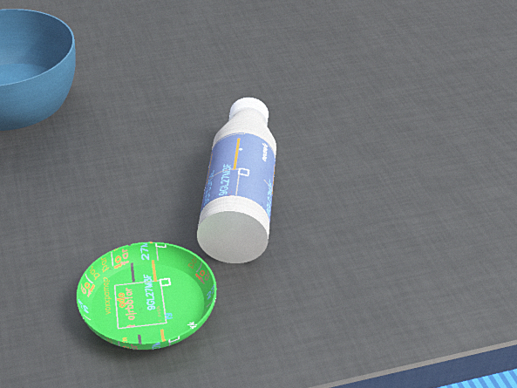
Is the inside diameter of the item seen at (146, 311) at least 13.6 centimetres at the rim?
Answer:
No.
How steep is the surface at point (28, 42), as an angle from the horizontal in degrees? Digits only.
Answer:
74
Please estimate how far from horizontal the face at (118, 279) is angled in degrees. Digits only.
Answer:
0
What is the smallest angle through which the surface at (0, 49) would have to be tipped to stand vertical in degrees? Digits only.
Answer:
20
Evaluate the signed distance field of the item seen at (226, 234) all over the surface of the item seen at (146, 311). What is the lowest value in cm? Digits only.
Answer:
1.0
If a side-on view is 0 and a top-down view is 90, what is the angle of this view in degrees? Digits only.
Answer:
40
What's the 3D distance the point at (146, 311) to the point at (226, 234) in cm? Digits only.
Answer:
7.4
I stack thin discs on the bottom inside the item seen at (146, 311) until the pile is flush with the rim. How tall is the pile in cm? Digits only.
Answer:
1.3
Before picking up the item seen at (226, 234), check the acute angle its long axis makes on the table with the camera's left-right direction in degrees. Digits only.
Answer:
86
